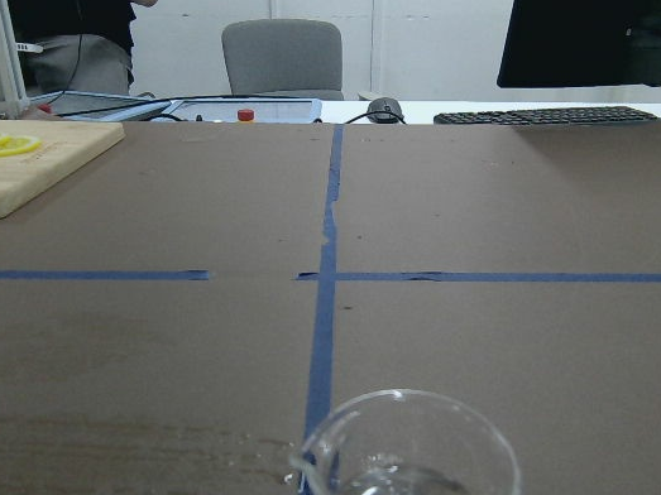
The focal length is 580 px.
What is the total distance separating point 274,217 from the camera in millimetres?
439

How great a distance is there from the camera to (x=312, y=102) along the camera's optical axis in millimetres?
1182

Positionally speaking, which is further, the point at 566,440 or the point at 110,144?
the point at 110,144

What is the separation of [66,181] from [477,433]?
42.2 centimetres

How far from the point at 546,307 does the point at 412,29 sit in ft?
7.724

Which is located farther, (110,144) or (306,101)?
(306,101)

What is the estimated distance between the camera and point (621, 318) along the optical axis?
1.009ft

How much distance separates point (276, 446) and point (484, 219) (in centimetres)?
27.0

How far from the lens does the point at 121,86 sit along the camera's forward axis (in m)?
1.544

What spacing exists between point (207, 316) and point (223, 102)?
3.116 ft

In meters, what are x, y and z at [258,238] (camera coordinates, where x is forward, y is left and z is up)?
(0.405, 0.049, 0.007)

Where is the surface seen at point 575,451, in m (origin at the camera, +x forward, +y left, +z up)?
(0.221, -0.094, -0.079)

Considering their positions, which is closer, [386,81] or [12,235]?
[12,235]

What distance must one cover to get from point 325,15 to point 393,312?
2355 millimetres

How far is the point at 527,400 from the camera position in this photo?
24.8cm

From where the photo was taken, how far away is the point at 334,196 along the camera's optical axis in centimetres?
48.2

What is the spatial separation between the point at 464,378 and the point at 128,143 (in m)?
0.484

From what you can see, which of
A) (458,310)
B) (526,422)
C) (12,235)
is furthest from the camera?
(12,235)

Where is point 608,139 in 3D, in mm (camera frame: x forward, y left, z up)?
(656, -317, 123)

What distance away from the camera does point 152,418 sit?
24.1cm

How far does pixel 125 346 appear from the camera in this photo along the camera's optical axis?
287 mm

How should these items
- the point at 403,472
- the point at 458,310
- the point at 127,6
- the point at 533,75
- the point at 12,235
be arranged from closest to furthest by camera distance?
the point at 403,472 → the point at 458,310 → the point at 12,235 → the point at 533,75 → the point at 127,6

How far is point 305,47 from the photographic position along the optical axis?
212.0cm
